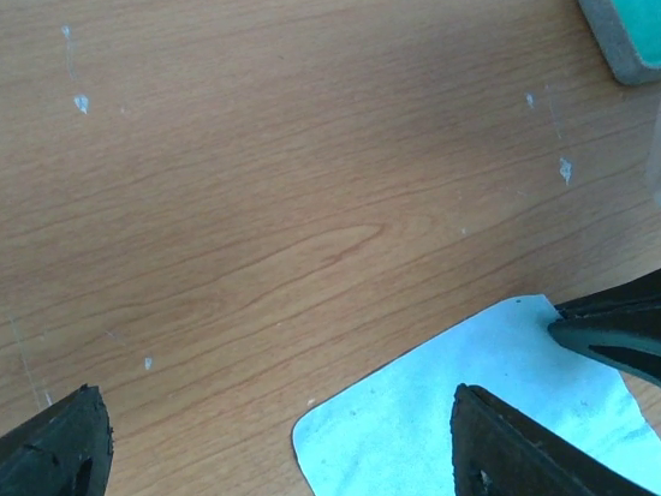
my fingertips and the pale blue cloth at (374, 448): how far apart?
Roughly 9.9 cm
